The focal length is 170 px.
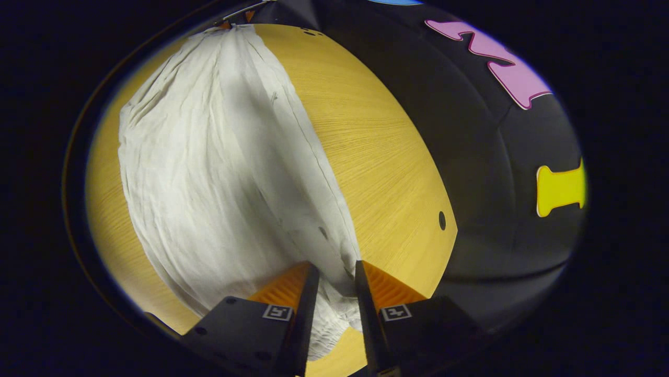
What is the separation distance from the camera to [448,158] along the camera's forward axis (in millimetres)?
390

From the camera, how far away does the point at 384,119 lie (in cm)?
31.2

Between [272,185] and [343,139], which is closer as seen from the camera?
[272,185]

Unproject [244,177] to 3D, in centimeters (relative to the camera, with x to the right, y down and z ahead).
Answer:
(-7.3, -1.4, 12.2)

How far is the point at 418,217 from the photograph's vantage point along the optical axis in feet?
0.888

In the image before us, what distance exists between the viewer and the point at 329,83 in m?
0.252

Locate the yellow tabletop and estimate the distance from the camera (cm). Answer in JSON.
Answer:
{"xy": [376, 157], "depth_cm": 24.6}

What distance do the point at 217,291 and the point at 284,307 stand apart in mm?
64

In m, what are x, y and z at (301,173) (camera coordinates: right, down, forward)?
(-0.032, -0.021, 0.156)

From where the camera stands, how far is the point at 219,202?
105 mm

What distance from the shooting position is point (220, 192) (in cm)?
10.7

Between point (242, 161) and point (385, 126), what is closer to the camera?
point (242, 161)

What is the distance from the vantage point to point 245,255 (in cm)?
10.5

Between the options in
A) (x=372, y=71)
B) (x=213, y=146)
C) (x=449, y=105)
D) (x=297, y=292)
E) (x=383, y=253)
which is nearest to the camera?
(x=297, y=292)

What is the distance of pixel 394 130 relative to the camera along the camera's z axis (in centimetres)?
32.2

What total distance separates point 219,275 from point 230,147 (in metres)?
0.116

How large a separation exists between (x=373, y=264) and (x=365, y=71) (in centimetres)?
55.7

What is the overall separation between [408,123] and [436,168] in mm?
169
